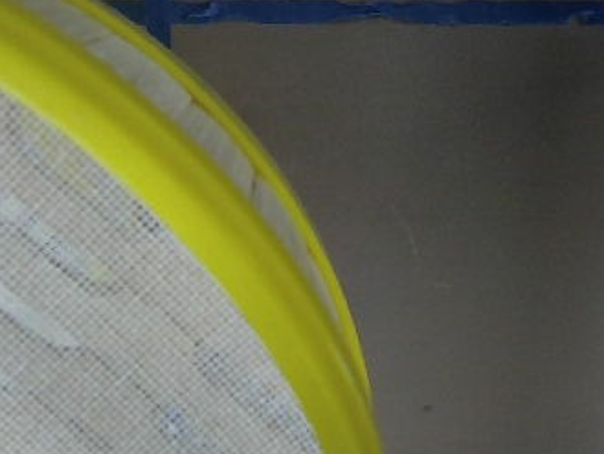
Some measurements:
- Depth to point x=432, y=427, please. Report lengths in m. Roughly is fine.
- 0.41 metres
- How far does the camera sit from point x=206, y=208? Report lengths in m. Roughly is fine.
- 0.10 metres
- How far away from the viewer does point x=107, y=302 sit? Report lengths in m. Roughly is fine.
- 0.15 metres
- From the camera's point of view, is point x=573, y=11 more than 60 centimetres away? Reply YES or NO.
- NO
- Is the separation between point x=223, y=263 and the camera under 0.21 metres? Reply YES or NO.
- YES
